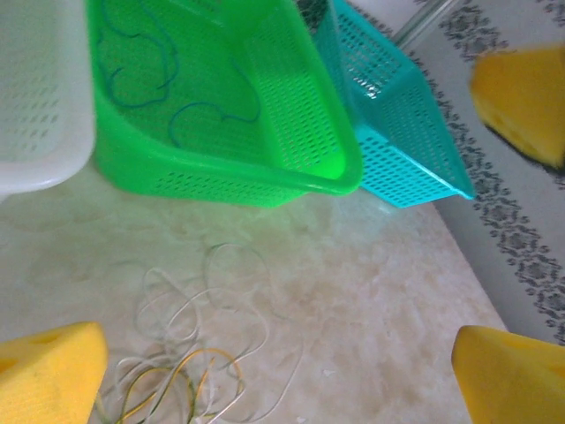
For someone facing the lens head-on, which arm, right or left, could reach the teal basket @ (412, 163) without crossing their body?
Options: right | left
left
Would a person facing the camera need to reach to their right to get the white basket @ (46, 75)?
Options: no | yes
yes
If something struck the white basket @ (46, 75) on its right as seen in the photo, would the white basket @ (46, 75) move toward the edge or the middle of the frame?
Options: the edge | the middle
the edge
